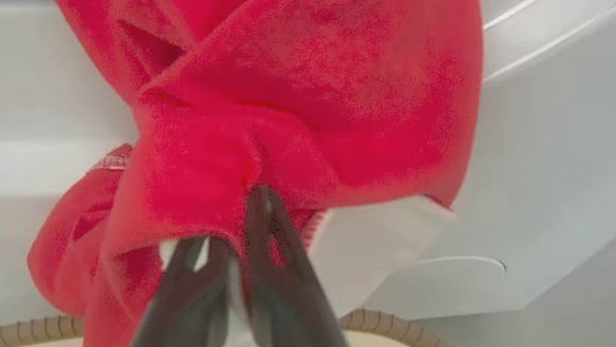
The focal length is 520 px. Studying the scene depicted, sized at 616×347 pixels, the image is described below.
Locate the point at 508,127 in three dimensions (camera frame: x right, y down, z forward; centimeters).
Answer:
(7.8, -1.9, 21.5)

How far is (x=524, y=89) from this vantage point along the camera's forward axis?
0.196 meters

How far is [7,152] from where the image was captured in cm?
18.9

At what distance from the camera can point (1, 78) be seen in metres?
0.165

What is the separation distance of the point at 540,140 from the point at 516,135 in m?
0.015

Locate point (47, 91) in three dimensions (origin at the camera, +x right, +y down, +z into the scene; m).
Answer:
(-0.094, -0.029, 0.174)

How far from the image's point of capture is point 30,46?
15.8 centimetres

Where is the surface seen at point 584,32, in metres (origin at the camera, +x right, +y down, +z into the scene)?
(0.089, -0.046, 0.175)

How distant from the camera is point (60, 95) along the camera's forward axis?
0.177 meters

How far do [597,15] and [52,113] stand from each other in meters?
0.190

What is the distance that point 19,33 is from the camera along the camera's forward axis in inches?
6.03

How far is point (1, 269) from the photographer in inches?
9.51

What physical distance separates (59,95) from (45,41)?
0.025 metres

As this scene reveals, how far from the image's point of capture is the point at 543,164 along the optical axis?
0.808ft

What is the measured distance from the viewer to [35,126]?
185mm
